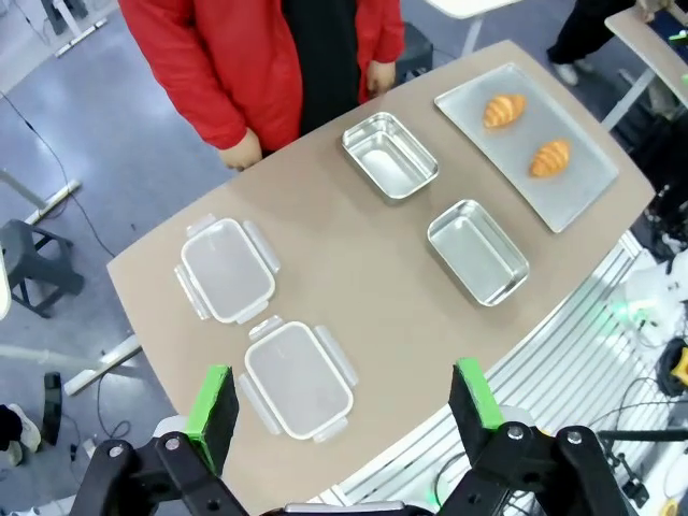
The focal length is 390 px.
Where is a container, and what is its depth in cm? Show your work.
Pixel: (392, 160)
Edge pixels: (361, 121), (417, 189)
Apparent size = sqrt((417 - 361)^2 + (189 - 121)^2) = 88 px
Actual size ≈ 18.0 cm
Depth = focal length * actual size / apparent size = 390 * 18.0 / 88 = 79.8 cm
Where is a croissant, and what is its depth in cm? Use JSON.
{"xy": [505, 108], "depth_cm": 78.5}
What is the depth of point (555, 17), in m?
2.265
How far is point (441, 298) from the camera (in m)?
0.695
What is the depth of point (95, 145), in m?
1.869
